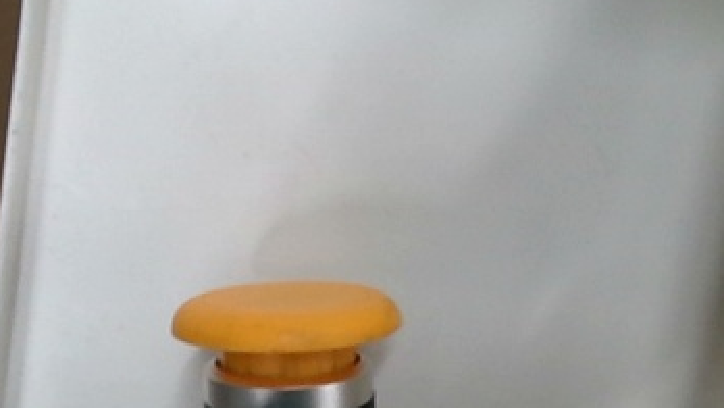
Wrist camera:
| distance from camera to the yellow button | 13.1 centimeters |
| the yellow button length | 3.8 centimeters |
